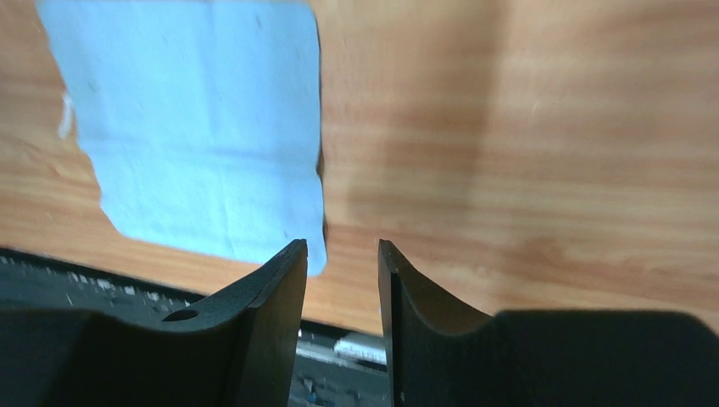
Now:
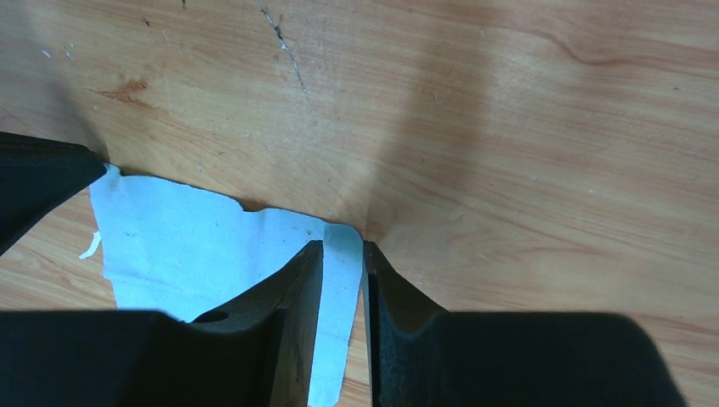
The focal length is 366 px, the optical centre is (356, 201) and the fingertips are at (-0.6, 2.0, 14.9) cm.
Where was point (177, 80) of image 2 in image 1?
out of view
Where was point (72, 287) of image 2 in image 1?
[60, 178]
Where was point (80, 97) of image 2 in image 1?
out of view
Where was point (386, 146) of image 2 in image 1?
out of view
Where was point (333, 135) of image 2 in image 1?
out of view
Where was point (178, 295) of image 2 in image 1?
[149, 152]
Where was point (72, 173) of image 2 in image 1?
out of view
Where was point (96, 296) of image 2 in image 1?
[81, 182]
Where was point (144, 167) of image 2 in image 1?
out of view
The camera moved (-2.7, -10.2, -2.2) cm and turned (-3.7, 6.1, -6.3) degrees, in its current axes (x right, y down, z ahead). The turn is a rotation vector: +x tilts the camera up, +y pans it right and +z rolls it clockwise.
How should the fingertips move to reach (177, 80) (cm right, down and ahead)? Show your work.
Match in image 1: out of view, so can't triangulate
Estimated depth ≈ 13.7 cm
Right of the camera = (x - centre x) * depth / focal length = (177 - 356) * 13.7 / 366 = -6.7 cm
Down from the camera = (y - centre y) * depth / focal length = (80 - 201) * 13.7 / 366 = -4.5 cm
From the fingertips = (right, down, depth) - fingertips = (-6.7, -4.5, 13.7) - (-0.6, 2.0, 14.9) = (-6.1, -6.5, -1.2) cm
If I closed now, would that point be between the fingertips? no
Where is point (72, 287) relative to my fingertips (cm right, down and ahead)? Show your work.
Match in image 1: (60, 178)
Lens distortion: small
Without the rotation = (60, 178) rotated by (3.7, -6.1, 6.3) degrees = (-8, 112)
Parallax in y = 112 - 287 = -175 px
Pixels from centre = 112 - 201 = -89 px
Depth = (focal length * move down - pixels from centre * move ahead) / parallax = (366 * (-10.2) - (-89) * (-2.2)) / (-175) = (-3733.2 - 195.8) / (-175) = -3929 / (-175) = 22.5 cm
Right of the camera ≈ -17.7 cm
Down from the camera ≈ 5.4 cm
From the fingertips = (right, down, depth) - fingertips = (-17.7, 5.4, 22.5) - (-0.6, 2.0, 14.9) = (-17.1, 3.4, 7.6) cm
If I closed now, would that point be between the fingertips? no
